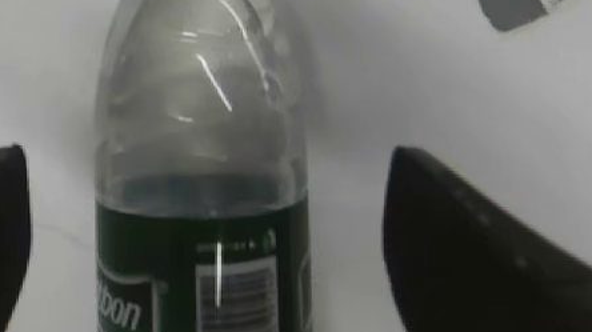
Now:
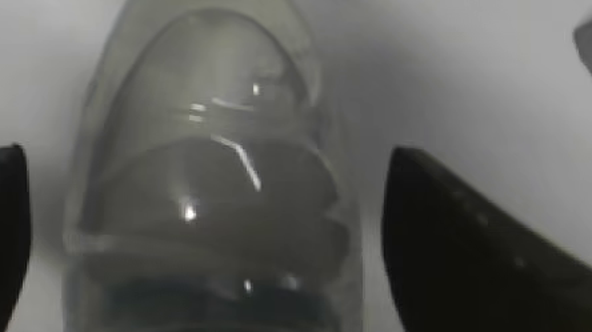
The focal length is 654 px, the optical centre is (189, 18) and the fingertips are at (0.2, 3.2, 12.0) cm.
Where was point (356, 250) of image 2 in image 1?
[300, 138]
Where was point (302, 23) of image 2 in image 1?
out of view
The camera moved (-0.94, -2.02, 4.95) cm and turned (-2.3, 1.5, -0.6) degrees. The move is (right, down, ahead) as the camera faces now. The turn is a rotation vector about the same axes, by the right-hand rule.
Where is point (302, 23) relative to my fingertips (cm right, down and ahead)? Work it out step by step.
Match in image 1: out of view, so can't triangulate
Depth ≈ 16.4 cm
Right of the camera = (x - centre x) × depth / focal length = (302 - 189) × 16.4 / 654 = 2.8 cm
Down from the camera = (y - centre y) × depth / focal length = (23 - 18) × 16.4 / 654 = 0.1 cm
From the fingertips = (right, down, depth) - fingertips = (2.8, 0.1, 16.4) - (0.2, 3.2, 12.0) = (2.6, -3.1, 4.4) cm
Between the fingers? no
